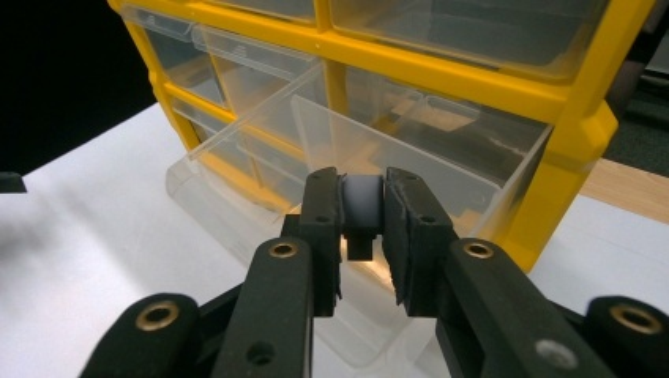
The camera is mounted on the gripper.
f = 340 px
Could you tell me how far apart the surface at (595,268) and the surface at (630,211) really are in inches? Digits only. 3.2
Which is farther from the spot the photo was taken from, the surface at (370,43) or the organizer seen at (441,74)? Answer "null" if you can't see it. surface at (370,43)
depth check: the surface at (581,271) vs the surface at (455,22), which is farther surface at (581,271)
